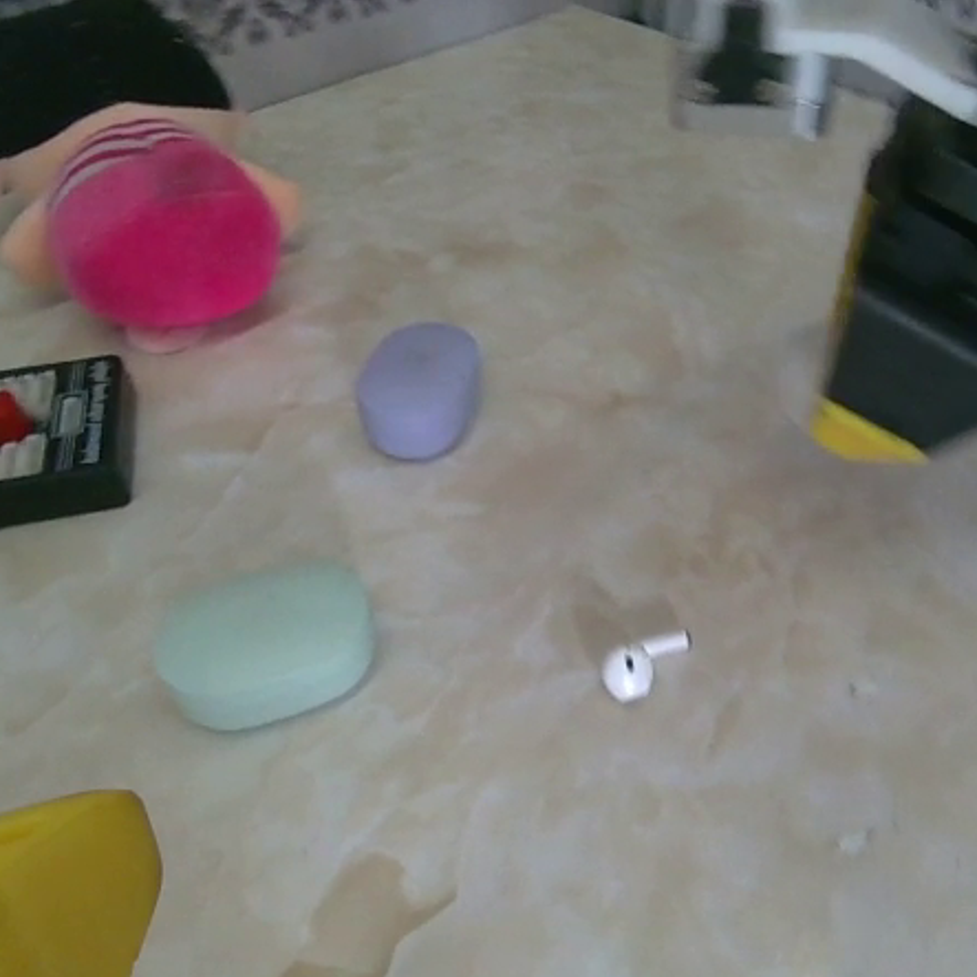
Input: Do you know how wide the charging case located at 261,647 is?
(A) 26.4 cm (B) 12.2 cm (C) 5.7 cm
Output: C
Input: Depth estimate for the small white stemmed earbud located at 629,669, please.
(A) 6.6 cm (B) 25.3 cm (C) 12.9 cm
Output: B
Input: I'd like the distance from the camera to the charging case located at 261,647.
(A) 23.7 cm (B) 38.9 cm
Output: A
